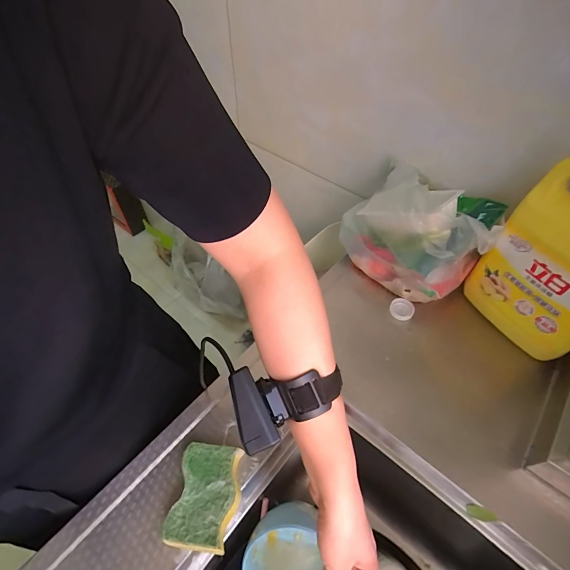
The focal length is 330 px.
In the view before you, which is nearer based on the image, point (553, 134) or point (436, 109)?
point (436, 109)

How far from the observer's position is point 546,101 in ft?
2.12

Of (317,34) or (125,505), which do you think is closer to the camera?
(125,505)

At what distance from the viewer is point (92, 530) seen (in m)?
0.38

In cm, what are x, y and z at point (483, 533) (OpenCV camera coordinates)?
(23.8, 29.9, 39.8)

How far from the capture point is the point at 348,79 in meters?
0.63

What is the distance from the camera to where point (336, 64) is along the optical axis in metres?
0.63

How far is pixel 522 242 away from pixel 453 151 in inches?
16.03

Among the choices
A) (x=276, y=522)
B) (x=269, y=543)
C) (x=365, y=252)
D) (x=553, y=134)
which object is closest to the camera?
(x=276, y=522)

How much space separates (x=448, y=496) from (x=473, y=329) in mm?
288

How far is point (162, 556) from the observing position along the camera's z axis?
0.37 metres

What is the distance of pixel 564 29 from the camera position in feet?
1.78

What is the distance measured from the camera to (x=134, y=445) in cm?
42.4

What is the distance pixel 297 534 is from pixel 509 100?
2.698 feet

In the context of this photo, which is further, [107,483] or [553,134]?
[553,134]

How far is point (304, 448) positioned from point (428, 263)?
35.1 cm

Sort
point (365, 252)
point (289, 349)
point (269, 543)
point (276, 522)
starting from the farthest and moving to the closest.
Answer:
point (365, 252) → point (269, 543) → point (276, 522) → point (289, 349)

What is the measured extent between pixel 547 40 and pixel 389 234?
0.43 meters

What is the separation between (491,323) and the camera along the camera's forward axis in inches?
22.09

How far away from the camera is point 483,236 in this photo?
47.7 centimetres

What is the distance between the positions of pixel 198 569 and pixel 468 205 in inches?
24.39

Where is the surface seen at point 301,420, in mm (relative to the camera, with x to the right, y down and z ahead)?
(13, 112, 272)

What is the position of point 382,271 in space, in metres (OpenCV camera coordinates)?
(0.172, -0.024, 0.584)
